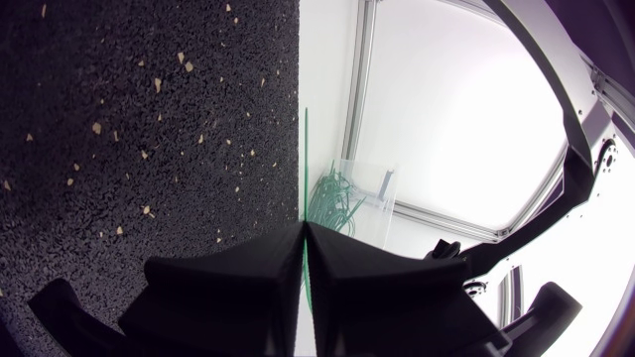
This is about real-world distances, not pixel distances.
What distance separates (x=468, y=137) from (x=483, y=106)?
0.109 metres

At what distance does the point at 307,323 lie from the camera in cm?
50.0

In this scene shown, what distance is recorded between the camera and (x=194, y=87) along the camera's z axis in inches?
4.57

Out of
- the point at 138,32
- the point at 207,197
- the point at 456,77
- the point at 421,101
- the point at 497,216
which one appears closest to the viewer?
the point at 138,32

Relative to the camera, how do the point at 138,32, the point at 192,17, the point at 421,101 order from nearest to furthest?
the point at 138,32, the point at 192,17, the point at 421,101

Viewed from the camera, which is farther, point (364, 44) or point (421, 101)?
point (421, 101)

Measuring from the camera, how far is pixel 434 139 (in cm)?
60.2

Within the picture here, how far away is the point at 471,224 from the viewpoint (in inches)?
27.43

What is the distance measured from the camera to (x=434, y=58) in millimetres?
467

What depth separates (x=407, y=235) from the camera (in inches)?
28.52

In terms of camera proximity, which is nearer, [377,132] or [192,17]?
[192,17]

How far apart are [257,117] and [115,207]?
13.7 centimetres

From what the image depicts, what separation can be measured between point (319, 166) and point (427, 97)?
359 millimetres

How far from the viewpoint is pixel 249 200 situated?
22.2cm

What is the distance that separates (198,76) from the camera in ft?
0.378

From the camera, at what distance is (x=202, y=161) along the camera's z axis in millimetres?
143

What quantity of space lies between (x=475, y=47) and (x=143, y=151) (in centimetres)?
66.0

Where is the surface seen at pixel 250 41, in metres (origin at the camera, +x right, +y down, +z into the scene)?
(-0.043, -0.094, 0.146)

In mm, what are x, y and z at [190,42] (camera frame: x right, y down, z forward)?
(-65, -70, 99)

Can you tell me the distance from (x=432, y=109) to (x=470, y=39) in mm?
238

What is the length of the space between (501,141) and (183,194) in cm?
76.2

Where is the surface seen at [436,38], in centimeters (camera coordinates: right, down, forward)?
(32.2, -32.5, 43.3)

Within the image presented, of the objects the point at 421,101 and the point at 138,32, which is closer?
the point at 138,32
